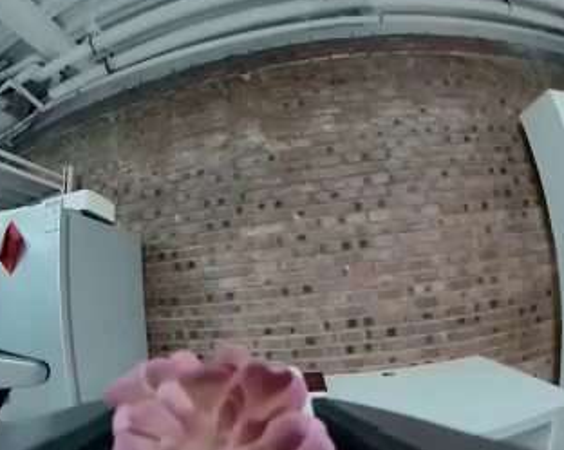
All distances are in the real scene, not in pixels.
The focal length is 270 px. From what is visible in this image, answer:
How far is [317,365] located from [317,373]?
0.112 metres

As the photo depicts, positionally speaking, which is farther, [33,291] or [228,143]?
[228,143]

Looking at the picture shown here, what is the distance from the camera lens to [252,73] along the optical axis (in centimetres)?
151.3

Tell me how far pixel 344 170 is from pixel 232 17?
99.4 centimetres

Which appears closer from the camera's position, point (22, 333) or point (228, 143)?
point (22, 333)

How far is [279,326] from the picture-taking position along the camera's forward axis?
119.5cm

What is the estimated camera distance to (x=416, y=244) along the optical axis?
1238 mm

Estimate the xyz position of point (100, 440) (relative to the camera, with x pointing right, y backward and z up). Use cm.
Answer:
(-4.7, -4.9, -5.7)

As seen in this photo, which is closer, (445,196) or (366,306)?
(366,306)

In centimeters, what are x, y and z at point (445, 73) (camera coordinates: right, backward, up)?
(96.3, -144.3, 89.5)

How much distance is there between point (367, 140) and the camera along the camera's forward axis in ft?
4.486

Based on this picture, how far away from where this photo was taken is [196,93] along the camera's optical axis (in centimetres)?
151.3

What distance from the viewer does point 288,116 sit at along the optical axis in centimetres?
142.6

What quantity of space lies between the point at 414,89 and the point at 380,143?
0.426 m

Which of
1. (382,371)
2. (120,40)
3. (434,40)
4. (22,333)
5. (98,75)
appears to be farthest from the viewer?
(434,40)

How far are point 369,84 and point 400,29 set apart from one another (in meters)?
0.506

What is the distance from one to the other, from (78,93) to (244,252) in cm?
150.6

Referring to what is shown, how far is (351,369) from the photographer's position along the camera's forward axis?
113.1 cm

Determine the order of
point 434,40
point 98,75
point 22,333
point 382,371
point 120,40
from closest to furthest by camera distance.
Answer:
1. point 22,333
2. point 382,371
3. point 120,40
4. point 98,75
5. point 434,40

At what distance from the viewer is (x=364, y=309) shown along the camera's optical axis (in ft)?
3.901

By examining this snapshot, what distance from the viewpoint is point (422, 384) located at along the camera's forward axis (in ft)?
2.980

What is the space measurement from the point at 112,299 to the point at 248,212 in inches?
29.07

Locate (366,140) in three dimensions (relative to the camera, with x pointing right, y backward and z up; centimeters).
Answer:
(42.4, -136.8, 42.9)
